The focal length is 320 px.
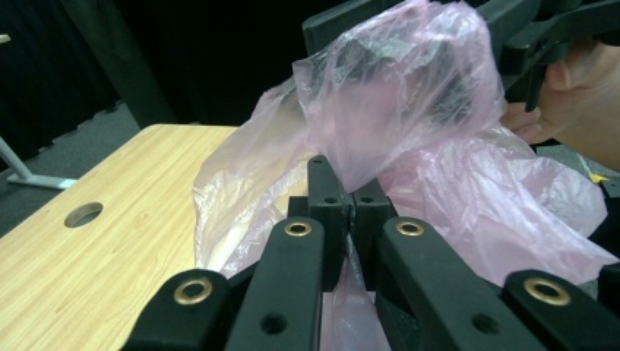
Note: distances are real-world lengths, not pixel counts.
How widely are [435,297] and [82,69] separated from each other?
2.838 meters

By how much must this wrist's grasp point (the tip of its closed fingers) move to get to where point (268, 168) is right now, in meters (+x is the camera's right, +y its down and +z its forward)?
(-0.030, -0.011, 0.041)

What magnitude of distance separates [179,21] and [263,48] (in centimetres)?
37.6

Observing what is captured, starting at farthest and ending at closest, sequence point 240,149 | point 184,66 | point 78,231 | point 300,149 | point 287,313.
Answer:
point 184,66, point 78,231, point 240,149, point 300,149, point 287,313

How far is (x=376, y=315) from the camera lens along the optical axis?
88 millimetres

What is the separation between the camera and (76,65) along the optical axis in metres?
2.199

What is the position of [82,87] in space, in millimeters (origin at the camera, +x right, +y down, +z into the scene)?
(-1630, -637, 2255)

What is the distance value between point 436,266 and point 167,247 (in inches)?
14.49

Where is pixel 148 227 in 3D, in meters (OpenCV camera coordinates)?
(-0.206, 0.066, 0.402)

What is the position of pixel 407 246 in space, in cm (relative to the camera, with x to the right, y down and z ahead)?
(2.1, 1.5, 6.9)

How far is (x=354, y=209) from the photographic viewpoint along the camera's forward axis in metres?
0.087

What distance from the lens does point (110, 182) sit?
1.627ft

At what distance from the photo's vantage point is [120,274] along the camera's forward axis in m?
0.347

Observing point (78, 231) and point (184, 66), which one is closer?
point (78, 231)

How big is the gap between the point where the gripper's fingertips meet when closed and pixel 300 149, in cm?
4.1

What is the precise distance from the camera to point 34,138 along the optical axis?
2.006m

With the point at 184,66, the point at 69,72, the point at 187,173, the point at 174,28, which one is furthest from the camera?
the point at 69,72

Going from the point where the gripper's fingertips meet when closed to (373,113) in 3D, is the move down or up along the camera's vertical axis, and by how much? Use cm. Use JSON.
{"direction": "up", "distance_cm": 2.6}

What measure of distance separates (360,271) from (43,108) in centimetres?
265.5

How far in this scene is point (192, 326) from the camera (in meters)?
0.050

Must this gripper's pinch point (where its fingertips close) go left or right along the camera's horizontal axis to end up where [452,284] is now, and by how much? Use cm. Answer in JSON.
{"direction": "right", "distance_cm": 1.6}

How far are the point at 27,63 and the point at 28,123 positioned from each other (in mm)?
364

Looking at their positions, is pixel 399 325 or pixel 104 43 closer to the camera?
pixel 399 325

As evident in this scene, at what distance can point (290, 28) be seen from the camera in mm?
1043

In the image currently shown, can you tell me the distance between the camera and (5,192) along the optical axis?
1737 mm

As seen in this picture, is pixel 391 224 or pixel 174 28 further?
pixel 174 28

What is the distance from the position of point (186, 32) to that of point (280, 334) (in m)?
1.407
